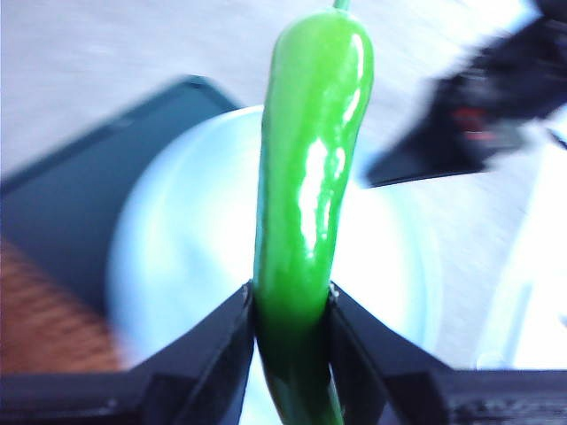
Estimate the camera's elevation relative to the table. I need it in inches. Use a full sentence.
The lens's height over the table is 13.4 inches.

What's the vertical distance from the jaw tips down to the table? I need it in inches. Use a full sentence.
The fingertips are 8.6 inches off the table.

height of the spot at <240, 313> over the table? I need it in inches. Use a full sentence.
Relative to the table, the height of the spot at <240, 313> is 9.4 inches.

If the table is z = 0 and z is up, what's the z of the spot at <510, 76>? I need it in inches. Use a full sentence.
The spot at <510, 76> is 8.2 inches above the table.

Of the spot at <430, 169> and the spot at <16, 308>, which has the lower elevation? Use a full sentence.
The one that's lower is the spot at <16, 308>.

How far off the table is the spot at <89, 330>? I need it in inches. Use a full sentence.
Relative to the table, the height of the spot at <89, 330> is 2.5 inches.

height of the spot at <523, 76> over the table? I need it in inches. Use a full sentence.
Measured up from the table, the spot at <523, 76> is at 8.4 inches.

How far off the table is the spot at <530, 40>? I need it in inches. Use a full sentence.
The spot at <530, 40> is 8.9 inches above the table.

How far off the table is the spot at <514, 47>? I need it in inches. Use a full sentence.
The spot at <514, 47> is 8.6 inches above the table.

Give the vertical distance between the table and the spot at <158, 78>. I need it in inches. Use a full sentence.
Relative to the table, the height of the spot at <158, 78> is 0.0 inches.

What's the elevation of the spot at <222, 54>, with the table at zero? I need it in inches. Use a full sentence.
Measured up from the table, the spot at <222, 54> is at 0.0 inches.

